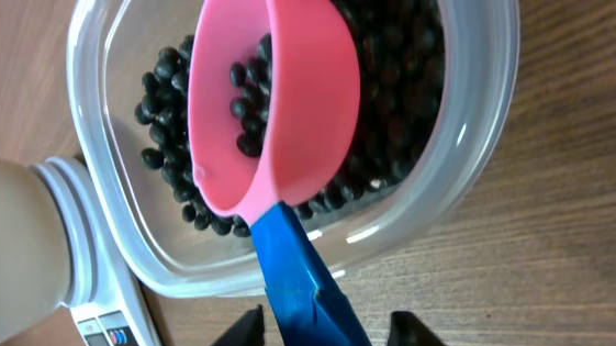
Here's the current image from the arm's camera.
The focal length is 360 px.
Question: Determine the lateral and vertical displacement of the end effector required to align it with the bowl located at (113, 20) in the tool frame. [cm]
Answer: Left by 8.2 centimetres; up by 7.7 centimetres

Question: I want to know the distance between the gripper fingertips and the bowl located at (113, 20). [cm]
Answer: Approximately 13.5 centimetres

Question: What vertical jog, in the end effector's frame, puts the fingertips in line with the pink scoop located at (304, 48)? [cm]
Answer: Up by 6.8 centimetres

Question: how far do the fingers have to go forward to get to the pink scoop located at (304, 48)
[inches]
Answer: Approximately 1.1 inches

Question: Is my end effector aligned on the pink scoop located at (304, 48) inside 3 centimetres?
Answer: Nope

